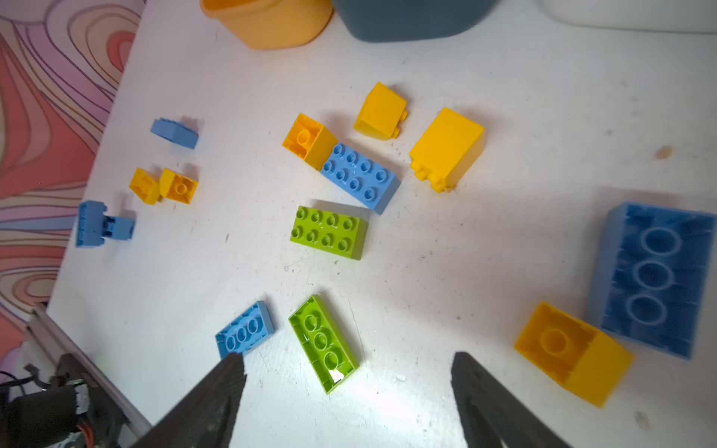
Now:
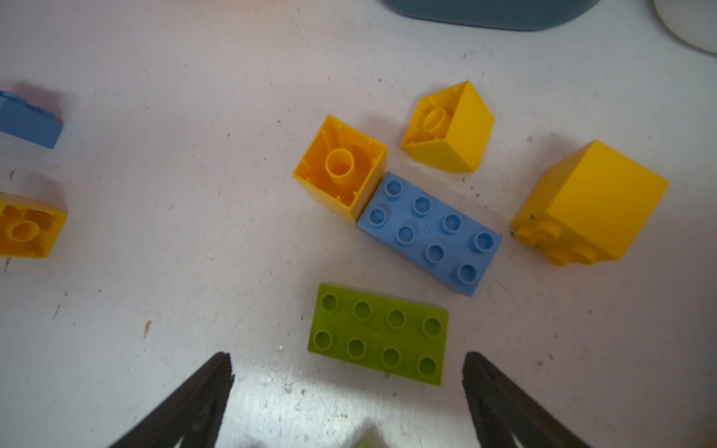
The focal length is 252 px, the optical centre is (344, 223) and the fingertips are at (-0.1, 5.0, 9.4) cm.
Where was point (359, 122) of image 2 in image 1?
[334, 115]
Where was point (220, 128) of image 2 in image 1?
[265, 129]
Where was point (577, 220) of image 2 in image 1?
[423, 157]
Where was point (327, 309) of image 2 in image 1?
[299, 217]
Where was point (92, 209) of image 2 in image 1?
[208, 179]
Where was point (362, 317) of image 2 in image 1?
[315, 220]
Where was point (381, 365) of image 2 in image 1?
[321, 245]
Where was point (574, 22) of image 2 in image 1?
[482, 24]
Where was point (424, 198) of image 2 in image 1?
[352, 154]
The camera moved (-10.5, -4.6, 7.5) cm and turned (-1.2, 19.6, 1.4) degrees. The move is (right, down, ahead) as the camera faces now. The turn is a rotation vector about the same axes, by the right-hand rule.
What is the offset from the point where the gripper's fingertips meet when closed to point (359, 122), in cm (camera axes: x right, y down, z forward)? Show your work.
In image 1: (334, 115)
Lens distortion: small
Corrected for the turn = (334, 115) rotated by (1.2, -19.6, -1.4) degrees = (239, 101)
Disparity in x = 239 - 359 = -120 px
Pixels from centre = 239 - 344 = -105 px
Depth = (focal length * move right - pixels from centre * move ahead) / disparity = (252 * (-10.5) - (-105) * 7.5) / (-120) = (-2646 - (-787.5)) / (-120) = -1858.5 / (-120) = 15.5 cm
Right of the camera ~ 0.9 cm
Down from the camera ~ -5.8 cm
Offset = (right, down, depth) - fingertips = (0.9, -5.8, 15.5) - (-0.1, 5.0, 9.4) = (1.0, -10.8, 6.1) cm
Between the fingers? no
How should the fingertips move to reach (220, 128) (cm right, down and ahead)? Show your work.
In image 1: (265, 129)
Lens distortion: small
Corrected for the turn = (265, 129) rotated by (1.2, -19.6, -1.4) degrees = (150, 107)
Disparity in x = 150 - 220 = -70 px
Pixels from centre = 150 - 344 = -194 px
Depth = (focal length * move right - pixels from centre * move ahead) / disparity = (252 * (-10.5) - (-194) * 7.5) / (-70) = (-2646 - (-1455)) / (-70) = -1191 / (-70) = 17.0 cm
Right of the camera ~ -8.3 cm
Down from the camera ~ -6.0 cm
Offset = (right, down, depth) - fingertips = (-8.3, -6.0, 17.0) - (-0.1, 5.0, 9.4) = (-8.2, -11.0, 7.6) cm
Between the fingers? no
